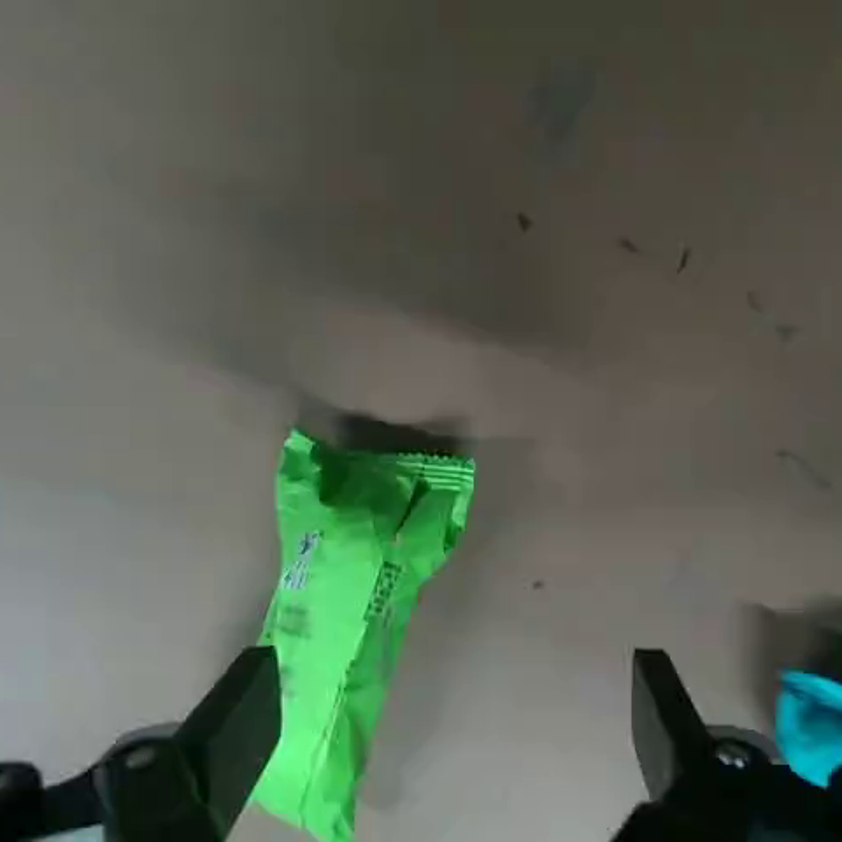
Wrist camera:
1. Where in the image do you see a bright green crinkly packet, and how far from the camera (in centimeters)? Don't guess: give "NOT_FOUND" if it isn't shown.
column 355, row 649, 18.1 cm
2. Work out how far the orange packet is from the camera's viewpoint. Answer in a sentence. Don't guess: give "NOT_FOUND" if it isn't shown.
NOT_FOUND
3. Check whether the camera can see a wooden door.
no
